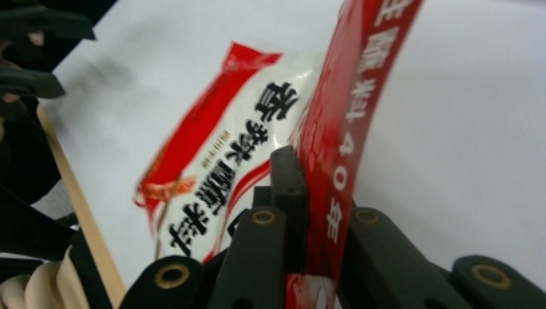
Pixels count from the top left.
Distance from camera to the spot at 22,214 minus distance to the spot at 162,217: what is it, in millimeters?
195 millimetres
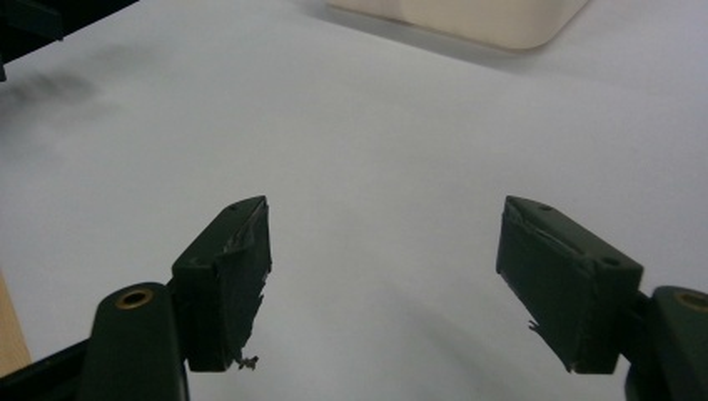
Distance from camera to the spot at 40,72 minus distance to the spot at 142,101: what is it, in millimeters?
71 millimetres
